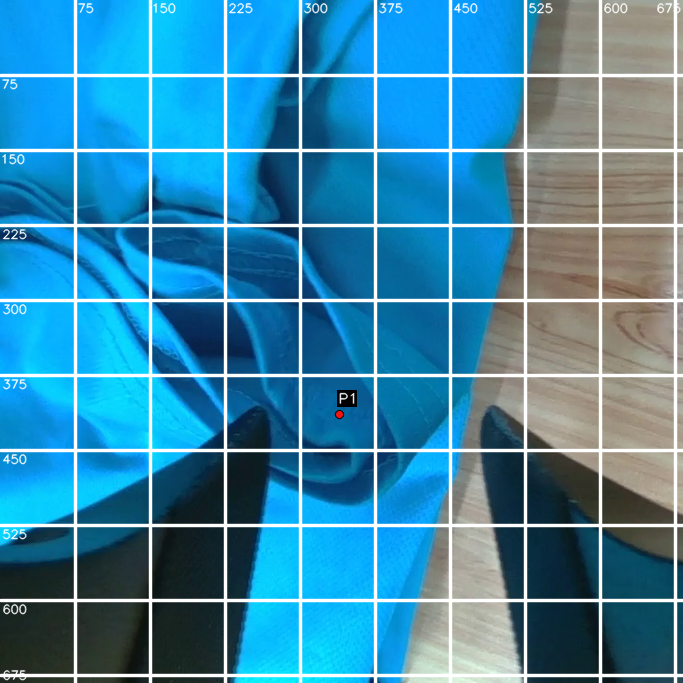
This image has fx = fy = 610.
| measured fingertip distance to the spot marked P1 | 1 centimeter. |
